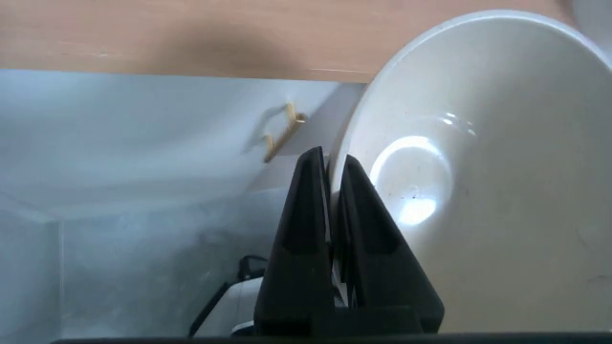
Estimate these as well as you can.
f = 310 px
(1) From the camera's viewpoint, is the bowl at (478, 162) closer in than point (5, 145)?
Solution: yes
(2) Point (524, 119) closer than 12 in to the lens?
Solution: yes
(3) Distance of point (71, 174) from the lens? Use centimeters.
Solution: I'd say 41.2 cm.
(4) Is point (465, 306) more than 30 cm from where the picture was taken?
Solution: no
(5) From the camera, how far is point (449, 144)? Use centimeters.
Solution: Around 16.4 cm.
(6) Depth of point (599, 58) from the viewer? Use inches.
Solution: It's about 4.8 in away.
